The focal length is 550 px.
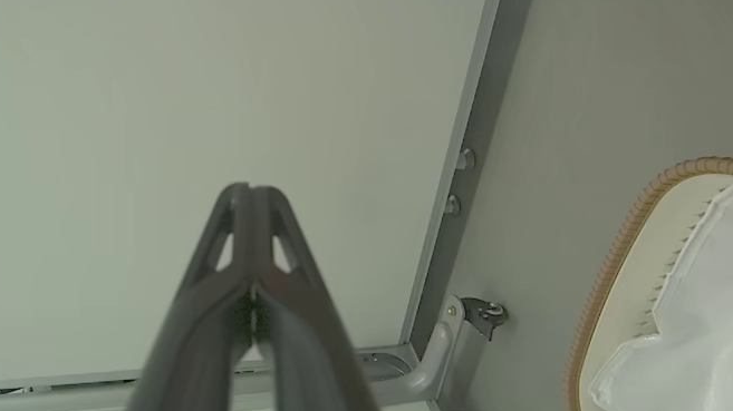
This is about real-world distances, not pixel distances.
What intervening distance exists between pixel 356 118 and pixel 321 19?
0.16 m

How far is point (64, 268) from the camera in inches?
29.21

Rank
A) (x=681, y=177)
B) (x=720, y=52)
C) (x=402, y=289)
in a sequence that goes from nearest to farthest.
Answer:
(x=681, y=177) → (x=720, y=52) → (x=402, y=289)

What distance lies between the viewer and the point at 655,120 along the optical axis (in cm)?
66.6

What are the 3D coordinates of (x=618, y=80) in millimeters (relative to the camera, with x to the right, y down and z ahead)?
(288, -147, 713)

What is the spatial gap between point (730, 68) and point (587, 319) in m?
0.28

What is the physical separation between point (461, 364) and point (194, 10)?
2.493ft

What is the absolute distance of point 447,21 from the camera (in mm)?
768

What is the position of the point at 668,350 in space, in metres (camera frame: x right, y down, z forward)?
(0.251, 0.123, 0.525)

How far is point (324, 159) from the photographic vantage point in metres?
0.82

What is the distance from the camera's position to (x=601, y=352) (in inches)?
20.95

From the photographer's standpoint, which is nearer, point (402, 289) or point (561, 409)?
point (561, 409)

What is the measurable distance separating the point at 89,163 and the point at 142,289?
0.24m

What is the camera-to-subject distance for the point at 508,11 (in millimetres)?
799

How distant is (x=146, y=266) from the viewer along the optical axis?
797mm

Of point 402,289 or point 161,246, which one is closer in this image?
point 161,246

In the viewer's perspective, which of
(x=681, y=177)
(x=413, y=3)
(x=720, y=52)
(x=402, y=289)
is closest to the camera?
(x=681, y=177)

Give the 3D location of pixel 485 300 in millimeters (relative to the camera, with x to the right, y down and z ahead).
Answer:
(195, 160, 992)

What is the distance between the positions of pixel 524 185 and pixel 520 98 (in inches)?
5.21

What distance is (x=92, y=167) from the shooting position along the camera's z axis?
681mm

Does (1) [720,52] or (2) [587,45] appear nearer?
(1) [720,52]

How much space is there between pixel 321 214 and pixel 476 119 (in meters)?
0.29

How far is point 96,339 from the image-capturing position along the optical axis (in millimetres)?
837
